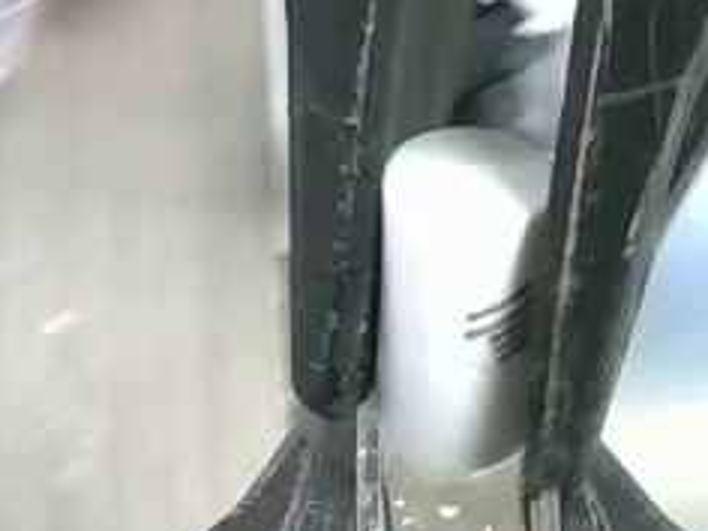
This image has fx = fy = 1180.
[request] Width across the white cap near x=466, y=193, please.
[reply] I'd say 1.3 centimetres.
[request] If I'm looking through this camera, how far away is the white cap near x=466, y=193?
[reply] Maybe 10.1 centimetres.
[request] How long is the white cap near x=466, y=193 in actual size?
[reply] Estimated 3.4 centimetres.
